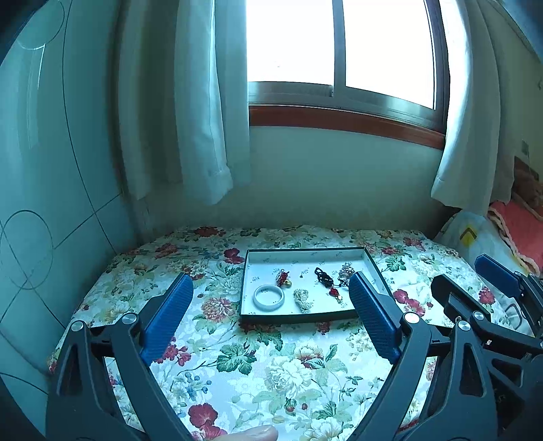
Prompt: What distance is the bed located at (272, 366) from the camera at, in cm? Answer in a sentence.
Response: The estimated depth of the bed located at (272, 366) from the camera is 29.8cm.

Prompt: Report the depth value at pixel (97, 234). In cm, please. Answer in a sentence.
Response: From where the picture was taken, pixel (97, 234) is about 52.7cm away.

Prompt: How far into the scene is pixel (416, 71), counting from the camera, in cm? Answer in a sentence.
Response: In this image, the depth of pixel (416, 71) is roughly 58.4cm.

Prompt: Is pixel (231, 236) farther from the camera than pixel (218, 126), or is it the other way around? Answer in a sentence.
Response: Between pixel (231, 236) and pixel (218, 126), the object deeper in the scene is pixel (231, 236).

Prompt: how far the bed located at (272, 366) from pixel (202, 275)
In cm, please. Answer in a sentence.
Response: A straight line from the bed located at (272, 366) to pixel (202, 275) would be 29.1cm long.

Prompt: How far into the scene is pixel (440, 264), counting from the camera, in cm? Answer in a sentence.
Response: Pixel (440, 264) appears at a camera distance of 50.1cm.

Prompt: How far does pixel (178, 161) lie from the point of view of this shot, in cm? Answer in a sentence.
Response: The depth of pixel (178, 161) is 62.7cm.

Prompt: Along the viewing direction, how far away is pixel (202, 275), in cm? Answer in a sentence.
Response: The depth at pixel (202, 275) is 50.0cm.

